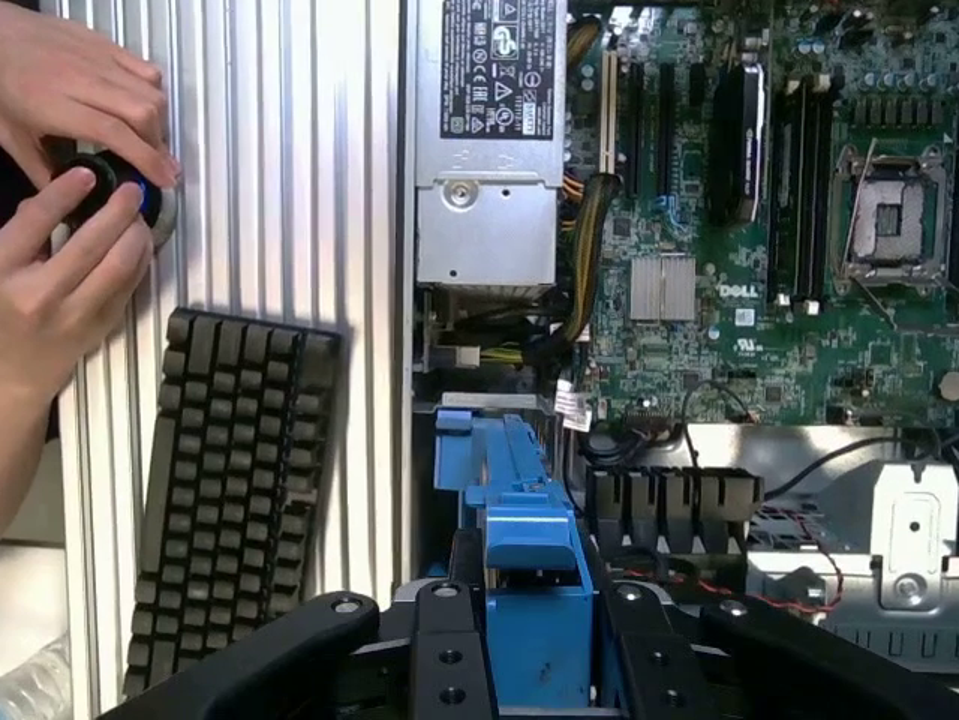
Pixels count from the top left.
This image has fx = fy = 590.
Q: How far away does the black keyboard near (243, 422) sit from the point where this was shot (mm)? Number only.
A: 416
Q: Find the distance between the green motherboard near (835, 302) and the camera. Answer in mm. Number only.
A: 410
